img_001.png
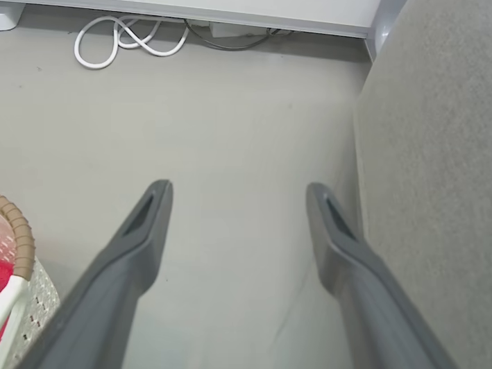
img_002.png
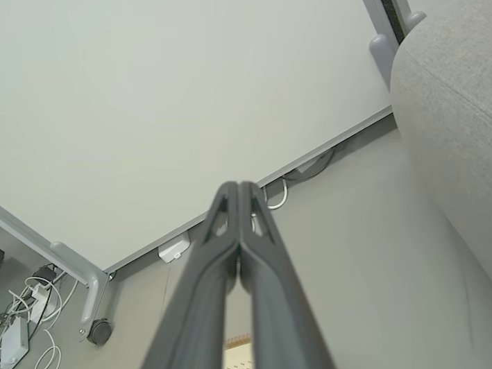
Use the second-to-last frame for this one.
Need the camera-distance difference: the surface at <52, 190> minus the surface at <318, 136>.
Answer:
Roughly -9.5 centimeters
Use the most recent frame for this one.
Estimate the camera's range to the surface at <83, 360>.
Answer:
Roughly 91.5 centimeters
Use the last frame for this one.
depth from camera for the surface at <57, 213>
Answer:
Roughly 88.1 centimeters
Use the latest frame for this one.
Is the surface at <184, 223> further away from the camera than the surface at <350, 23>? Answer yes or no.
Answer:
Yes
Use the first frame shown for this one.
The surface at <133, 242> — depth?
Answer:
Roughly 7.9 centimeters
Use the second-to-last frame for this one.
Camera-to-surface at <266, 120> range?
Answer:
Roughly 53.2 centimeters
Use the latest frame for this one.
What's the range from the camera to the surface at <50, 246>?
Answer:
Roughly 93.9 centimeters
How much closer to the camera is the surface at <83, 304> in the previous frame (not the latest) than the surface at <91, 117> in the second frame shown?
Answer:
66.6 centimeters
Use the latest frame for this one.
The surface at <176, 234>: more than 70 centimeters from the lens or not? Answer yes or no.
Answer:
Yes
